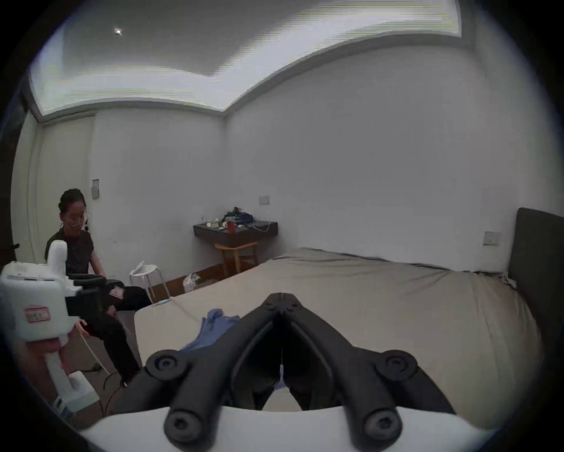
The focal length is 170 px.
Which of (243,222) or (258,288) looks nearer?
(258,288)

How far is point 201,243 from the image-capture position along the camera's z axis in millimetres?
2059

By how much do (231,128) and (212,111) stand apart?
0.407 metres

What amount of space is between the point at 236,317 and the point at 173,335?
301 mm

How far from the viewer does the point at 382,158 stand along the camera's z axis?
1022 mm

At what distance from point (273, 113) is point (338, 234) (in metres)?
1.448

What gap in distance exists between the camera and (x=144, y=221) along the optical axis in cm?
151.7

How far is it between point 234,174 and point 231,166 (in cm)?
14.4

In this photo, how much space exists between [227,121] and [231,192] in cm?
110.1

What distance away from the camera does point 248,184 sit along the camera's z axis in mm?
2015

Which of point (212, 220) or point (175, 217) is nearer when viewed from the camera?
point (175, 217)

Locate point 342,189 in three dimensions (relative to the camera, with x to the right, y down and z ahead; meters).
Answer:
(0.496, -0.298, 1.278)

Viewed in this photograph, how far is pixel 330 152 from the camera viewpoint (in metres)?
1.279

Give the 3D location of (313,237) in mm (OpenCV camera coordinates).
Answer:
(296, 102, 1549)

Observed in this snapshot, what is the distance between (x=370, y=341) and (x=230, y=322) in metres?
0.565

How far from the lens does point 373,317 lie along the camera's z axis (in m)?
0.583

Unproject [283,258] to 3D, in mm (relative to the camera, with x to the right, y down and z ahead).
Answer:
(15, 268, 1379)

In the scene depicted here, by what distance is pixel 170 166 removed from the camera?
66.70 inches

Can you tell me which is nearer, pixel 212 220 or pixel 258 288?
pixel 258 288

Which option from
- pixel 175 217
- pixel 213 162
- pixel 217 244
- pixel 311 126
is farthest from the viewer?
pixel 213 162

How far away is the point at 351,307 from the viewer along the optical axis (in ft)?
2.230

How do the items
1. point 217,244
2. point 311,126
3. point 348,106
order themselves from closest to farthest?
1. point 348,106
2. point 311,126
3. point 217,244

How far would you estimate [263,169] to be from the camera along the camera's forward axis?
1.807 metres
